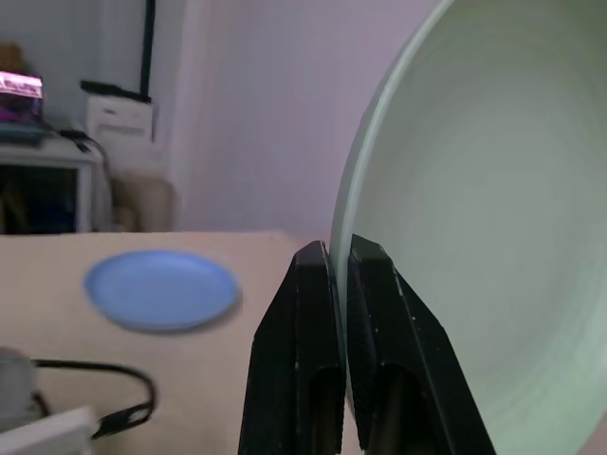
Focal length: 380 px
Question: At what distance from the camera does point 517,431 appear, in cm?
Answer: 14.3

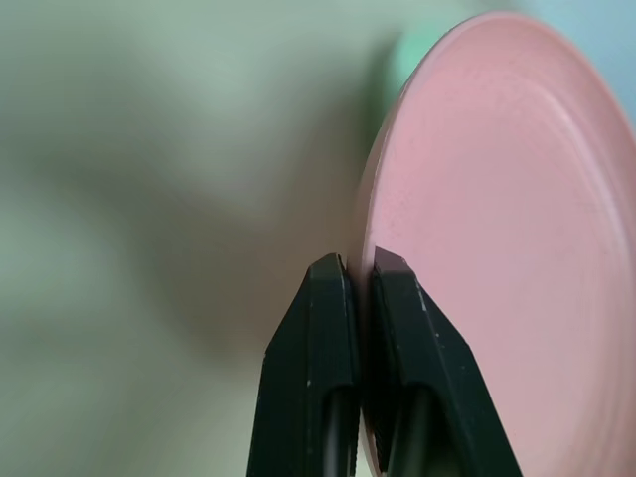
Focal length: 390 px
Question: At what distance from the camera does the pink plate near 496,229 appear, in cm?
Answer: 15.6

